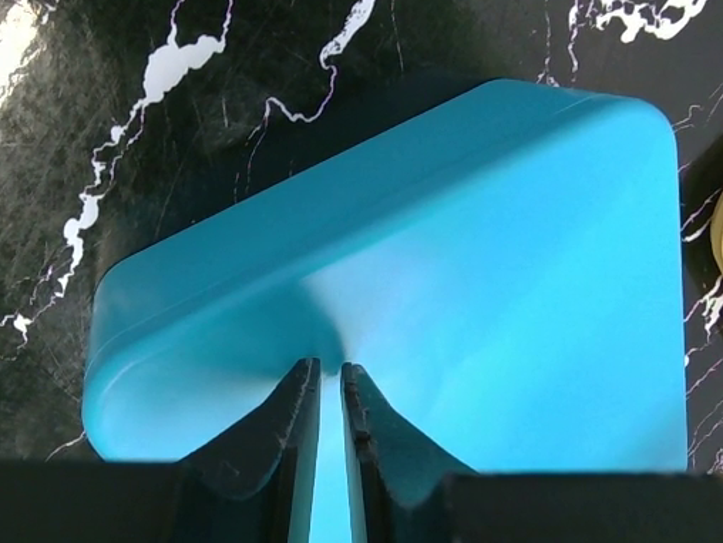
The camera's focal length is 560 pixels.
farther from camera: the spot at pixel [582, 96] or the spot at pixel [655, 104]? Answer in a sentence.

I'd go with the spot at pixel [655, 104].

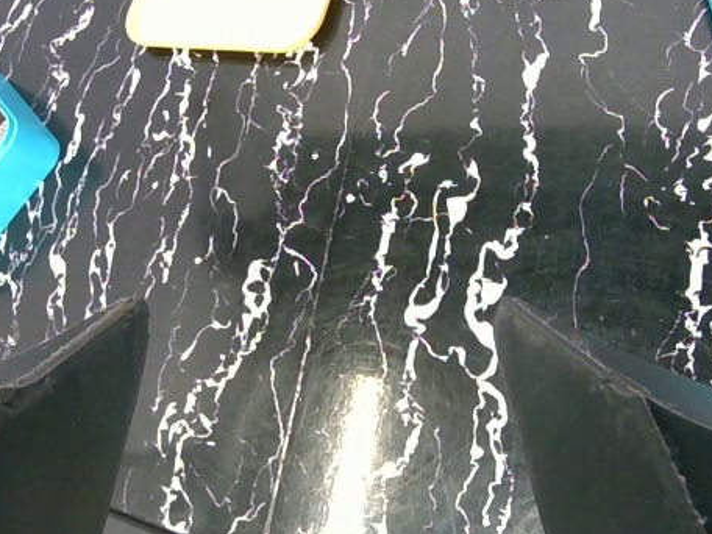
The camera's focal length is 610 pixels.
farther from camera: the spot at pixel [700, 417] or the spot at pixel [364, 30]? Answer in a sentence.

I'd go with the spot at pixel [364, 30].

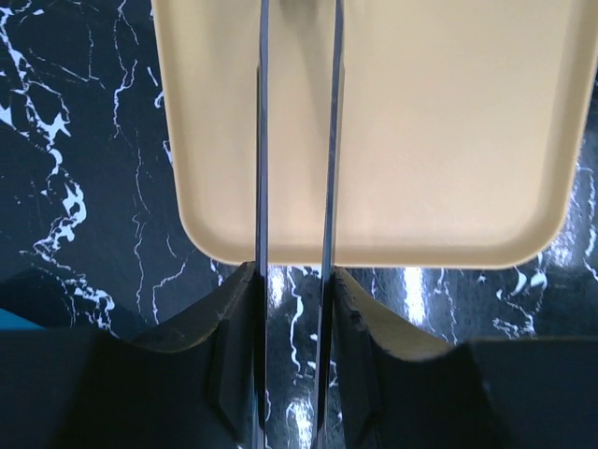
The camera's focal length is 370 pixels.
farther from camera: the spot at pixel [363, 30] or the spot at pixel [135, 184]? Answer in a sentence.

I'd go with the spot at pixel [135, 184].

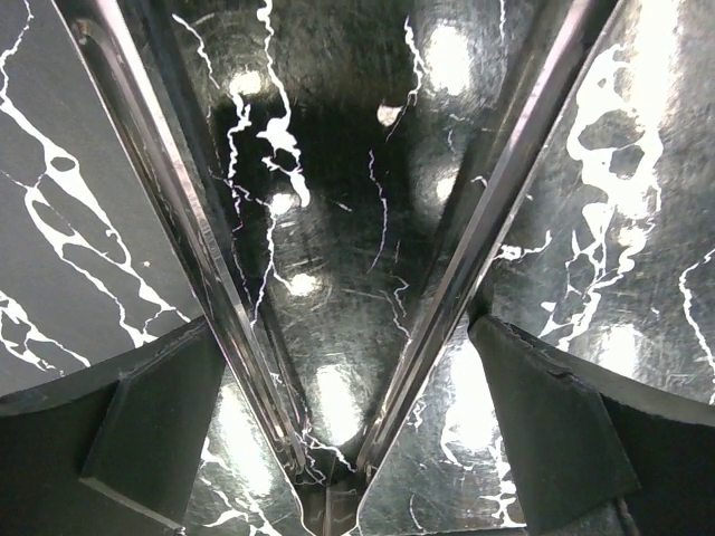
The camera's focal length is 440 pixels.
farther from camera: the spot at pixel [360, 388] or the spot at pixel [555, 256]? Answer in a sentence.

I'd go with the spot at pixel [360, 388].

